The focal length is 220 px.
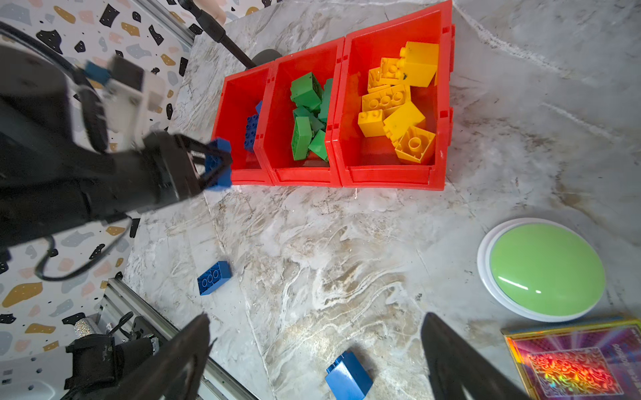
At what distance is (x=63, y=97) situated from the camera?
14.5cm

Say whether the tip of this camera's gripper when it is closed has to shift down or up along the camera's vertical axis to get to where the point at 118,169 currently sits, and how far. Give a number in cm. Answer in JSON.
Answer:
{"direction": "up", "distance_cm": 7.5}

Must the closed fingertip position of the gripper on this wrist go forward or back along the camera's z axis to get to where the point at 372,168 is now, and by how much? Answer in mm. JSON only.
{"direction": "forward", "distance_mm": 178}

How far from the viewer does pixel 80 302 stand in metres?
0.605

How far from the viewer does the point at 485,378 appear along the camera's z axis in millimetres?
61

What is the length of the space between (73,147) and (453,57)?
1.166 ft

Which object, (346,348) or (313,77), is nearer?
(346,348)

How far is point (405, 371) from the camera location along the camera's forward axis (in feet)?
0.821

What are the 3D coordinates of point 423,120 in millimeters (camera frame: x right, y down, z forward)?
(128, -87, 266)

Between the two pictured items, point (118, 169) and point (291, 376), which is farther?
point (291, 376)

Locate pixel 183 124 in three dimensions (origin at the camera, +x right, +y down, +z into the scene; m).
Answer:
(-0.364, -0.191, 0.618)

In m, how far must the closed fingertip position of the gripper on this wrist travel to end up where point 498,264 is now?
0.202

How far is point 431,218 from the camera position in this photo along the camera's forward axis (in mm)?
269

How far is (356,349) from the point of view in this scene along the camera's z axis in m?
0.280

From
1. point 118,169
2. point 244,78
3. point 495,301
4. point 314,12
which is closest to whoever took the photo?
point 118,169

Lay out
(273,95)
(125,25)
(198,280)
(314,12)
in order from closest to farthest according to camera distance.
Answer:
(273,95) → (198,280) → (314,12) → (125,25)

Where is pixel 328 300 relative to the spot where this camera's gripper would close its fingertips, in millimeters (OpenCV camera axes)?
(18, 82, 217)

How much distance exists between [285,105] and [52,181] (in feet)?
0.901

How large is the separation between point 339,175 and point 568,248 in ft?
0.722

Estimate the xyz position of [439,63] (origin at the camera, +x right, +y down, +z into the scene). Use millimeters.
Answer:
(124, -127, 226)

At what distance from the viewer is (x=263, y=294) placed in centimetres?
36.7

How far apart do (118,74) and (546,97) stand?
0.439m

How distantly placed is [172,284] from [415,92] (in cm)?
58.2

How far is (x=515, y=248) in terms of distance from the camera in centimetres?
20.2

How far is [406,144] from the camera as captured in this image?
0.870 ft

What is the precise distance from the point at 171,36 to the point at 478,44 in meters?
0.824
